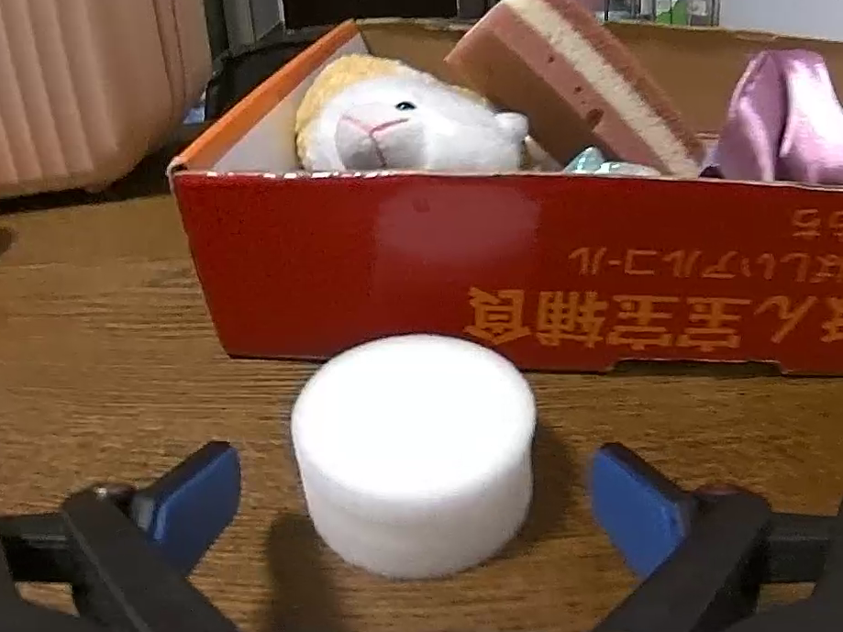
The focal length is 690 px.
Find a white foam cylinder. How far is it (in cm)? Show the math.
Pixel: (415, 431)
Edges: (296, 456), (529, 456)
Size in the image = 529 − 296 = 233 px
Physical size ≈ 5.3 cm
Distance from the camera = focal length × physical size ÷ size in the image = 690 × 5.3 ÷ 233 = 15.7 cm
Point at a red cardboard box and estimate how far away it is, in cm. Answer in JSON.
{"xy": [562, 270], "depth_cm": 19.1}
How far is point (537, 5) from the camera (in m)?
0.226
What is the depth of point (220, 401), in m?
0.215
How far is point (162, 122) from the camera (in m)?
0.365
